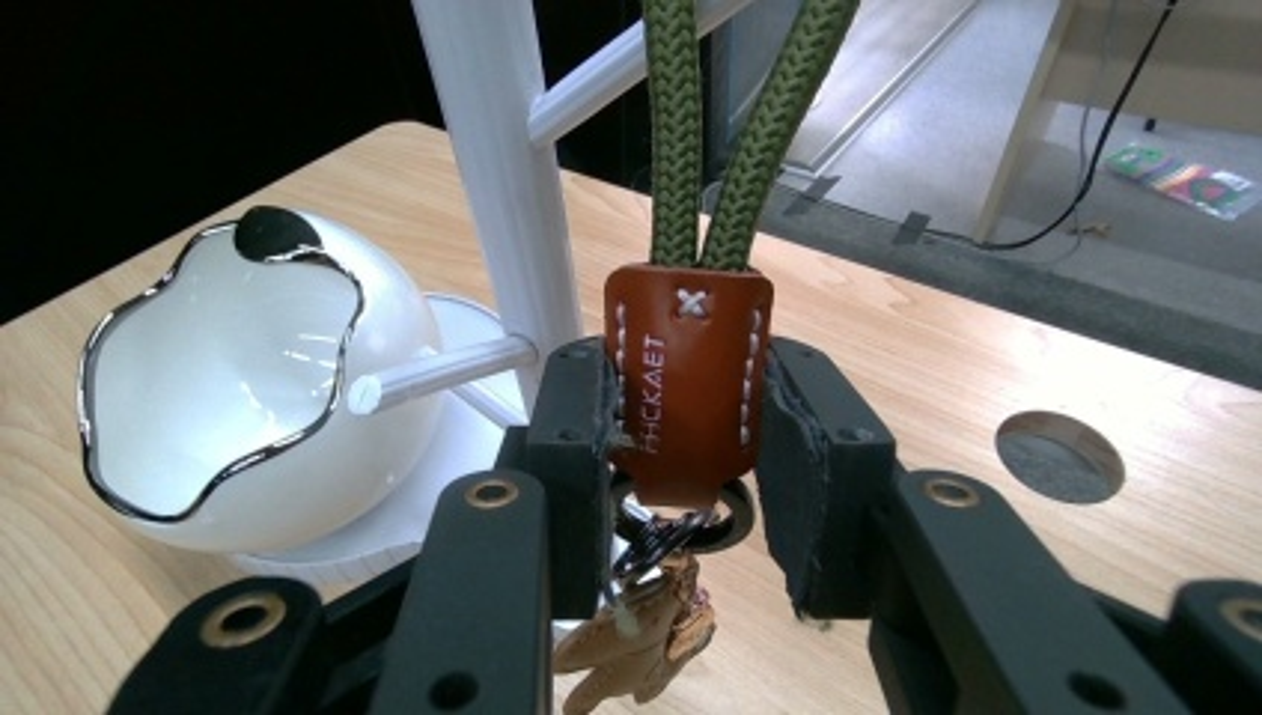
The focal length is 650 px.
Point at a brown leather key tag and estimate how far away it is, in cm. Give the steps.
Position in the image: (686, 314)
Edges: (675, 503), (690, 268)
Apparent size = sqrt((690 - 675)**2 + (503 - 268)**2) = 235 px
Actual size ~ 3.4 cm
Depth = focal length * actual size / apparent size = 650 * 3.4 / 235 = 9.4 cm
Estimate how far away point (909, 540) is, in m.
0.067
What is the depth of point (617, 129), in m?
1.407
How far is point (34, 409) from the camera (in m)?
0.347
